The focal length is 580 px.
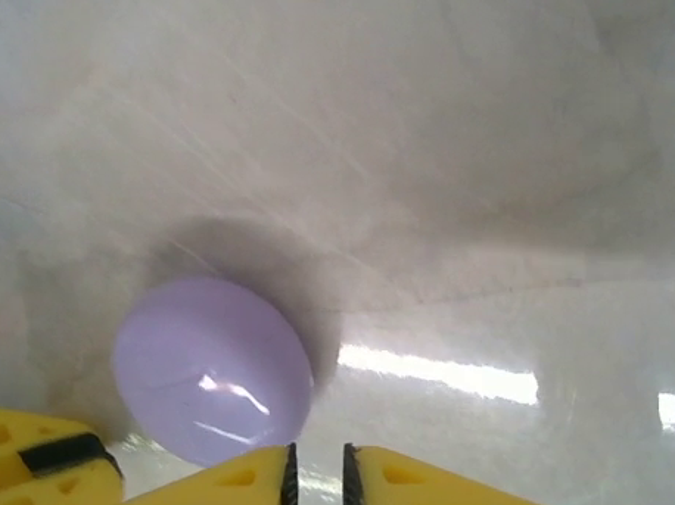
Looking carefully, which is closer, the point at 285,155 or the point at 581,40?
the point at 581,40

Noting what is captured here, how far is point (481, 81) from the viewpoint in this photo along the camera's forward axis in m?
0.103

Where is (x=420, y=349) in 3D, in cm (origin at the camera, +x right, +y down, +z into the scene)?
(1.8, 2.1, 12.9)

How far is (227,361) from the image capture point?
0.391 ft

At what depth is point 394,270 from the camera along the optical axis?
0.404 feet

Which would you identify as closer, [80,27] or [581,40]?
[581,40]

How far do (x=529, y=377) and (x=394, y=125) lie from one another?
60mm

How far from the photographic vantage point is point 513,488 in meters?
0.136

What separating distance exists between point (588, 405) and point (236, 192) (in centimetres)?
8.7

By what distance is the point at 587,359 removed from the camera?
4.64 inches

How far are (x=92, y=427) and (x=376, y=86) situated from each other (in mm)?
139

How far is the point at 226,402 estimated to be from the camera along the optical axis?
0.404 ft

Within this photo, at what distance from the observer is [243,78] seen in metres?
0.116

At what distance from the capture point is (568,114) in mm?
101

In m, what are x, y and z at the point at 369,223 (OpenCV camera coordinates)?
(0.006, -0.006, 0.120)

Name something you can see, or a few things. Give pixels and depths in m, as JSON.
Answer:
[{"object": "case", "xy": [212, 365], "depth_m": 0.121}]

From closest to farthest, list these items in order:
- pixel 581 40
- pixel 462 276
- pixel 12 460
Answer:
1. pixel 581 40
2. pixel 462 276
3. pixel 12 460

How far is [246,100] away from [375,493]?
0.263 feet
